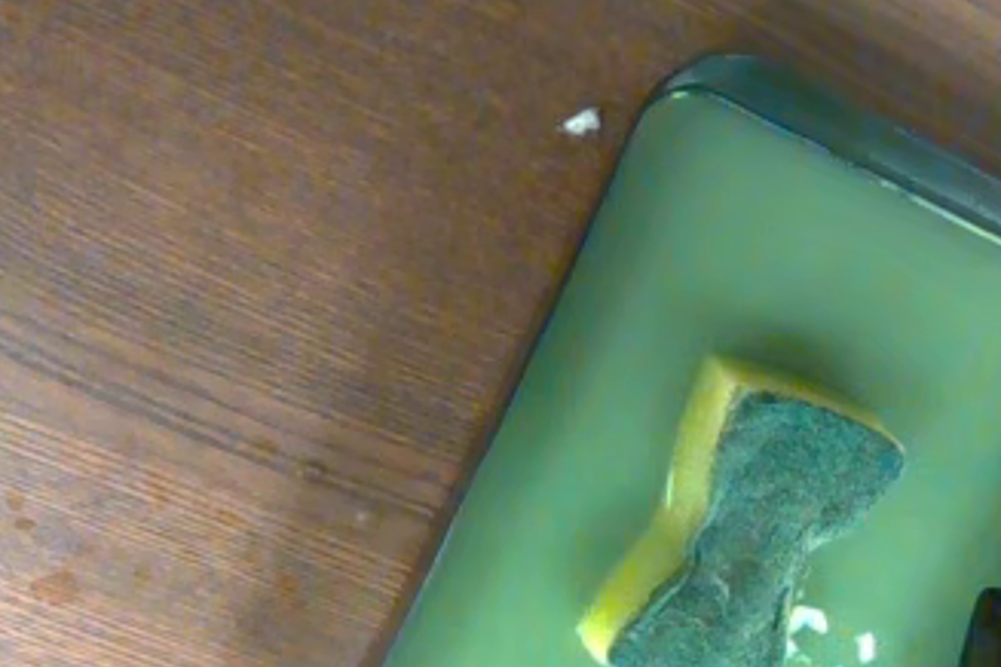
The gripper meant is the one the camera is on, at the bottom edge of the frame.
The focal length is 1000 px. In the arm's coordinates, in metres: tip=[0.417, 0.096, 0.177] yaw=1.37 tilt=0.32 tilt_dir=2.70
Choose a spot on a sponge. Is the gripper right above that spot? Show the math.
Sponge: at (754, 540)
Where the gripper would land: (426, 321)
Error right in the image ≈ 0.088 m
Error up in the image ≈ -0.057 m
Image right, in the arm's axes = (cos(yaw), sin(yaw)) = (cos(1.37), sin(1.37)) = (0.199, 0.980)
Image up, in the arm's axes = (-sin(yaw), cos(yaw)) = (-0.980, 0.199)
Move = error right × image right + error up × image up = 0.088 × (0.199, 0.980) + (-0.057) × (-0.980, 0.199) = (0.073, 0.075) m
New position = tip + move = (0.417, 0.096) + (0.073, 0.075) = (0.490, 0.171) m
Length of the move = √(0.073² + 0.075²) = 0.105 m
Lined up (within 0.02 m)? 0.105 ≥ 0.02, so no
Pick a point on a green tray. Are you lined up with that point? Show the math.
Green tray: at (815, 240)
Where the gripper would land: (426, 321)
Error right in the image ≈ 0.110 m
Error up in the image ≈ 0.023 m
Image right, in the arm's axes = (cos(yaw), sin(yaw)) = (cos(1.37), sin(1.37)) = (0.199, 0.980)
Image up, in the arm's axes = (-sin(yaw), cos(yaw)) = (-0.980, 0.199)
Move = error right × image right + error up × image up = 0.110 × (0.199, 0.980) + 0.023 × (-0.980, 0.199) = (-0.001, 0.112) m
New position = tip + move = (0.417, 0.096) + (-0.001, 0.112) = (0.416, 0.208) m
Length of the move = √((-0.001)² + 0.112²) = 0.112 m
Lined up (within 0.02 m)? 0.112 ≥ 0.02, so no
